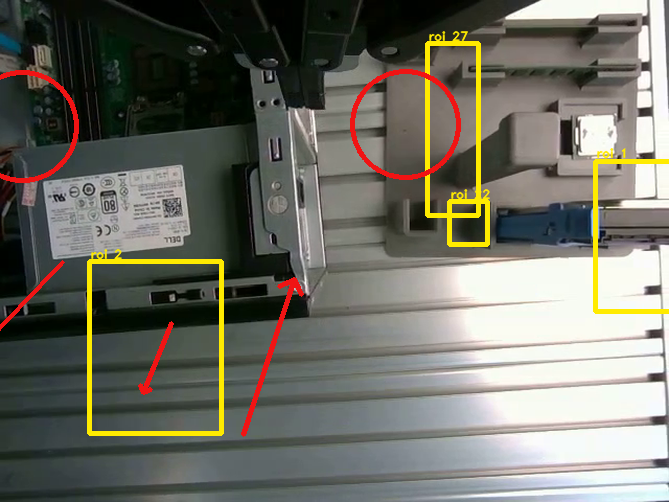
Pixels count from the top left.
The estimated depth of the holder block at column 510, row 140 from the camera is 23 cm.
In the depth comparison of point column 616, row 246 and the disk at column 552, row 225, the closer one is the disk at column 552, row 225.
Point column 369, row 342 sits 38 cm from the camera.
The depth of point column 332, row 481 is 38 cm.
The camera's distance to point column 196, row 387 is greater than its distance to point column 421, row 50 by 28 cm.
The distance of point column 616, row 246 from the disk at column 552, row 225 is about 17 cm.
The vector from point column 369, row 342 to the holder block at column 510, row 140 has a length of 22 cm.
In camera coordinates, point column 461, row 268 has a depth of 37 cm.
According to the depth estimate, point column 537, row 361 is 37 cm from the camera.
